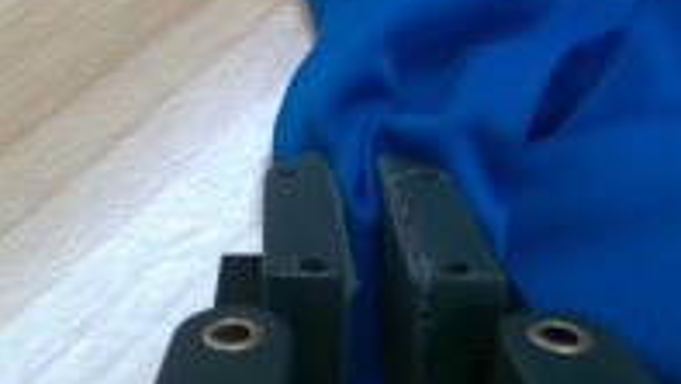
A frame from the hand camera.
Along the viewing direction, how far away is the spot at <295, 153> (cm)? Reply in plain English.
The camera depth at the spot at <295, 153> is 10.0 cm.
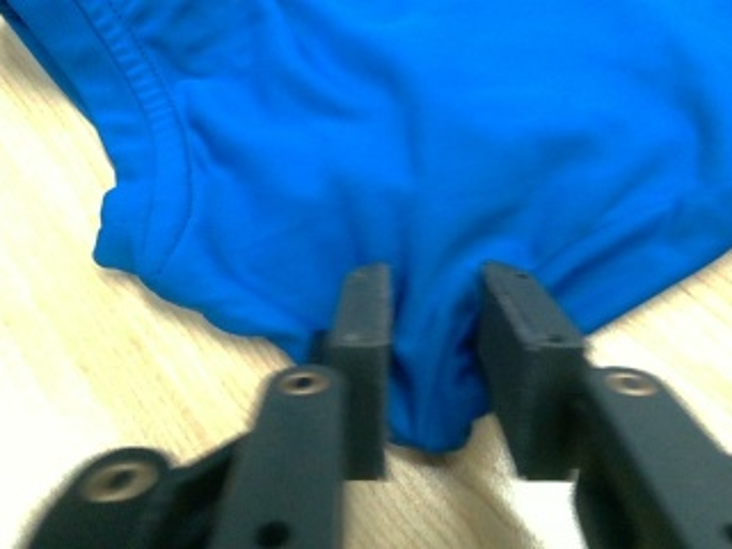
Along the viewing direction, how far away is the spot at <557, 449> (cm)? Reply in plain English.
The camera depth at the spot at <557, 449> is 7.3 cm.
